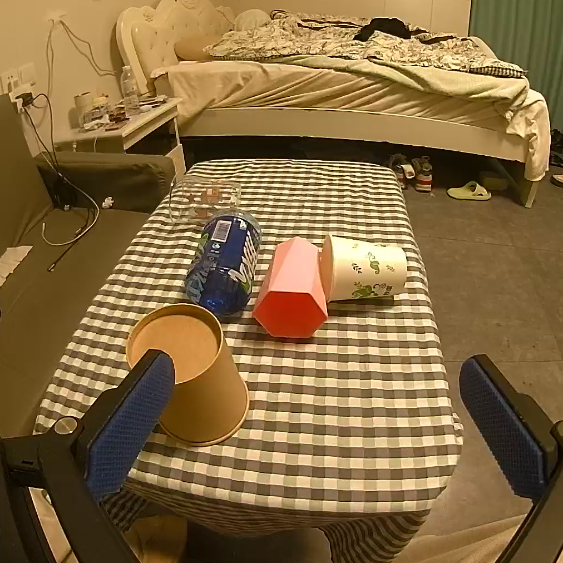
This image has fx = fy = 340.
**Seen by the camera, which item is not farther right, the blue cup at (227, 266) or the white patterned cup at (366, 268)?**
The blue cup

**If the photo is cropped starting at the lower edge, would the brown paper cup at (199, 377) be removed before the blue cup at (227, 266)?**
Yes

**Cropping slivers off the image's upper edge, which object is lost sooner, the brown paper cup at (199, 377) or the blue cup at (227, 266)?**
The blue cup

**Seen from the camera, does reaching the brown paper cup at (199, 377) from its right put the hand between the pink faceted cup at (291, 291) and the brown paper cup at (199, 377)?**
Yes

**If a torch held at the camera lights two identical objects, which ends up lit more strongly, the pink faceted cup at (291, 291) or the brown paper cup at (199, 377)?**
The brown paper cup

